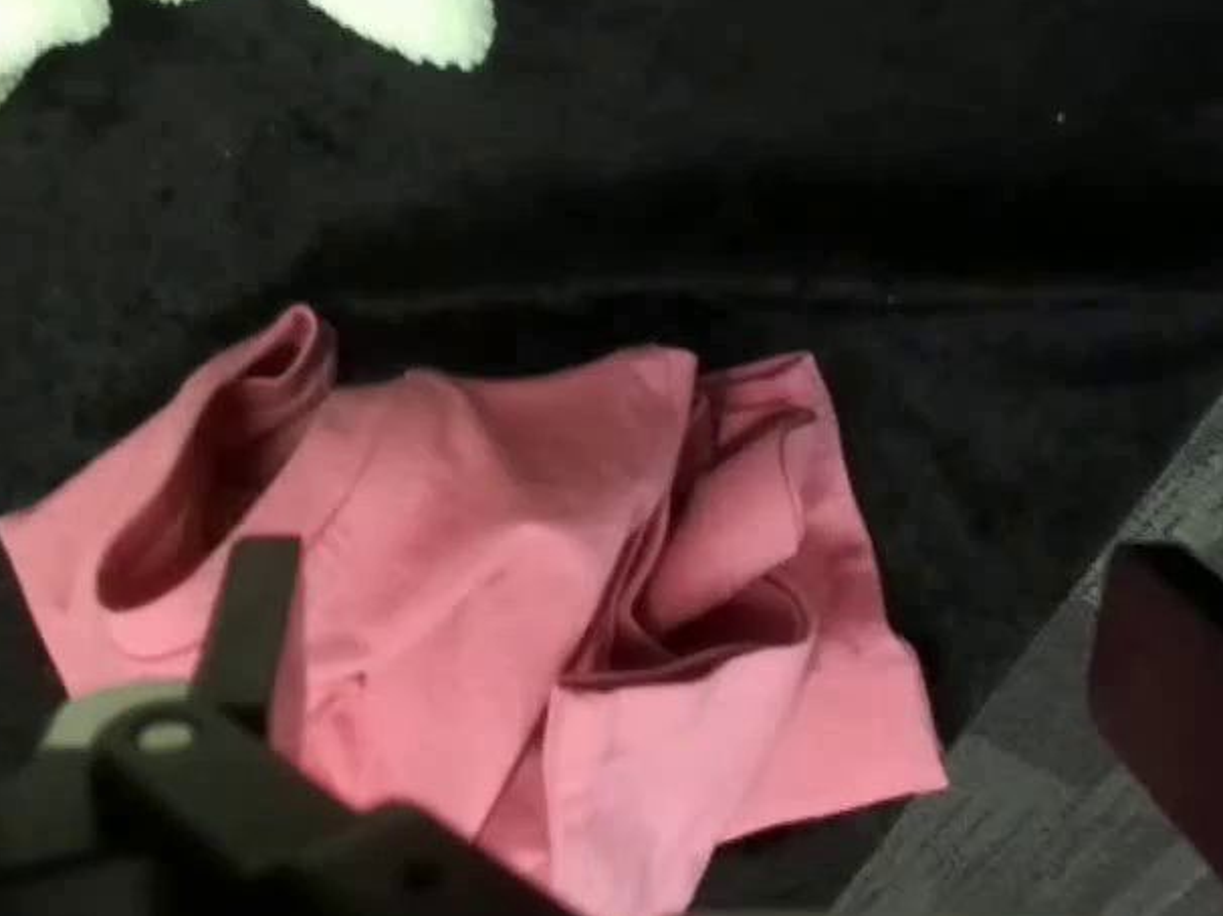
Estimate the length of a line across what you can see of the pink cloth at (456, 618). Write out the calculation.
Physical size ≈ 18.9 cm
Edge pixels: (20, 577), (914, 663)
Apparent size = sqrt((914 - 20)^2 + (663 - 577)^2) = 898 px
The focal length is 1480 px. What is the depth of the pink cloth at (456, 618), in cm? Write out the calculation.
Distance from the camera = focal length * physical size / apparent size = 1480 * 18.9 / 898 = 31.1 cm
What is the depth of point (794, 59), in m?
0.277
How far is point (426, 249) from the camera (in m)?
0.306
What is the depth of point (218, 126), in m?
0.301
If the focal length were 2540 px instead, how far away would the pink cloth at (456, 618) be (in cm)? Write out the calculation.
Distance from the camera = focal length * physical size / apparent size = 2540 * 18.9 / 898 = 53.5 cm
